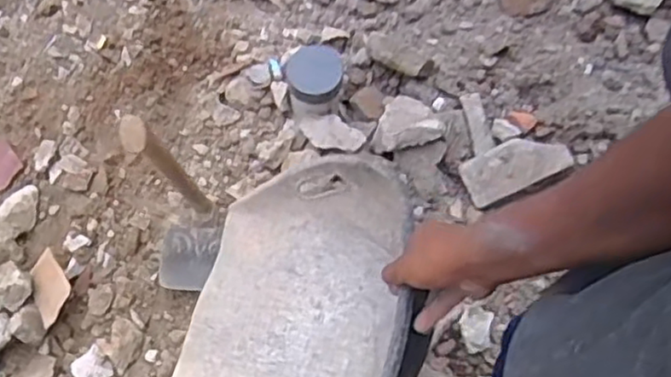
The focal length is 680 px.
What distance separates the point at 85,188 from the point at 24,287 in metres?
0.249

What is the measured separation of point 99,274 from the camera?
1.389 m

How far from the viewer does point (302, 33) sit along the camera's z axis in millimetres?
1676

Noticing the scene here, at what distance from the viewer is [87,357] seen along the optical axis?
134.1 centimetres

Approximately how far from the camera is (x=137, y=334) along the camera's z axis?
1317 millimetres

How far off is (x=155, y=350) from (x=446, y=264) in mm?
900

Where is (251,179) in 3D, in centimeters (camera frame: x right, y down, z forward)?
(-19.0, -2.0, 151.7)

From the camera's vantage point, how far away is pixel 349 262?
89.4 cm

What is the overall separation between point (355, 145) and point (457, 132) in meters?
0.229

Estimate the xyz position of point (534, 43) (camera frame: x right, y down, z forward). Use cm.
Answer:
(44.8, -33.1, 159.1)

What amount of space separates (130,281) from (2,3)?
2.687ft

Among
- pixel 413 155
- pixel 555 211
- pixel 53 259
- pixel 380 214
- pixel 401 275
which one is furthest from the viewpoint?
pixel 413 155

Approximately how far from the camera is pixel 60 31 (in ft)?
5.163

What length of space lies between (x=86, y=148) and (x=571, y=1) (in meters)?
1.157

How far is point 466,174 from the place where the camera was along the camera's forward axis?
153.0cm

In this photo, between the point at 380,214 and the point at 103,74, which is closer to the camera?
the point at 380,214

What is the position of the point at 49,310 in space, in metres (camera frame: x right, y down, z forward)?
(-0.585, 0.251, 1.343)

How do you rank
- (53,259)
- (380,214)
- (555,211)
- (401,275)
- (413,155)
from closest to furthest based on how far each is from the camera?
(555,211), (401,275), (380,214), (53,259), (413,155)

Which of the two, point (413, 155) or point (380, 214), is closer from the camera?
point (380, 214)

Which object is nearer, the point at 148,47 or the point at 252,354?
the point at 252,354

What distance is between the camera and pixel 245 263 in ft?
3.217

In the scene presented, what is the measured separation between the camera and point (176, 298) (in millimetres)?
1398

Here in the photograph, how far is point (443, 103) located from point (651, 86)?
1.461 ft
